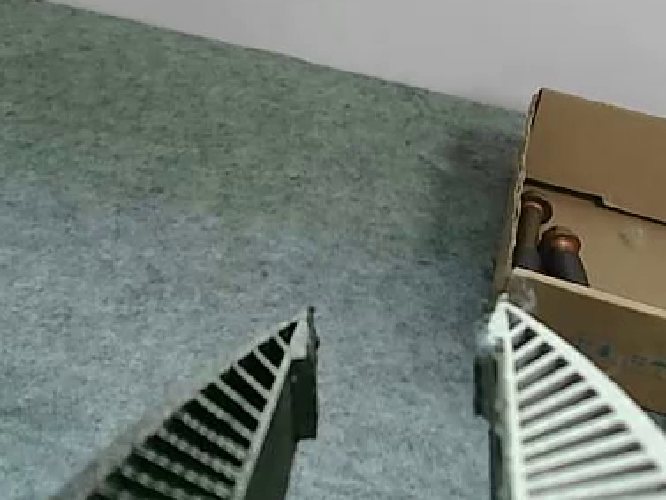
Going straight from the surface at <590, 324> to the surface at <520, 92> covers 0.223 m.
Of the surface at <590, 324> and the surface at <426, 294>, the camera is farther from the surface at <426, 294>.
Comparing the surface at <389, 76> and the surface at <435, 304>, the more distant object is the surface at <389, 76>.
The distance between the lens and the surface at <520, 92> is 0.495 m.
